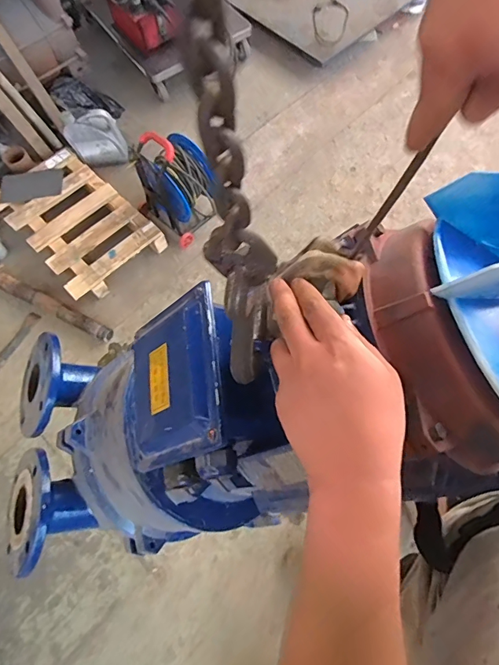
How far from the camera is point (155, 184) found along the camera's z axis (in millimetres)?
1616

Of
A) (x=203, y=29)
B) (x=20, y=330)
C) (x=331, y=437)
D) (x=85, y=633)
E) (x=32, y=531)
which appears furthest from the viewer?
(x=203, y=29)

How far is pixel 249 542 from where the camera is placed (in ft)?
4.899

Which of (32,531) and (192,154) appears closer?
(32,531)

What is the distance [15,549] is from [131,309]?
3.789 feet

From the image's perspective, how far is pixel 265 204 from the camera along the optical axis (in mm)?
1832

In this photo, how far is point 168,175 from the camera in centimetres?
157.0

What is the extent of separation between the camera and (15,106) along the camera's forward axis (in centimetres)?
182.3

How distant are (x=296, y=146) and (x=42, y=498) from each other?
182.1 cm

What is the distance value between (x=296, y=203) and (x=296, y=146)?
1.119 feet

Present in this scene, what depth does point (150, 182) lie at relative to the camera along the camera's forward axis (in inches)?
63.30

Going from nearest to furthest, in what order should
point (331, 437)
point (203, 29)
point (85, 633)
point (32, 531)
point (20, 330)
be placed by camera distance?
1. point (331, 437)
2. point (32, 531)
3. point (85, 633)
4. point (20, 330)
5. point (203, 29)

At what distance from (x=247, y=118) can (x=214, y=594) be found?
6.357 ft

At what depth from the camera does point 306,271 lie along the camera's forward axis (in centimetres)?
38.1

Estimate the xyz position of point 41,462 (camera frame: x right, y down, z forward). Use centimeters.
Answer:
(-31.4, 19.2, 67.4)

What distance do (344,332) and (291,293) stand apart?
0.072 meters

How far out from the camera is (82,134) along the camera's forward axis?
177.6 cm

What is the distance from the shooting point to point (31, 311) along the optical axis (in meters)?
1.764

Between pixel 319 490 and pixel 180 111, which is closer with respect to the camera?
pixel 319 490

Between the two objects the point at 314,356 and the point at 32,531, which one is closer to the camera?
the point at 314,356

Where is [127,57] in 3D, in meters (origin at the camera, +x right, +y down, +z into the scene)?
(-0.591, -1.342, 2.000)

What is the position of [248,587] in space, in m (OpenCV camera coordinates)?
(-0.004, 0.801, 1.459)

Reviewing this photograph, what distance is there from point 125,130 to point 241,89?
61.6cm
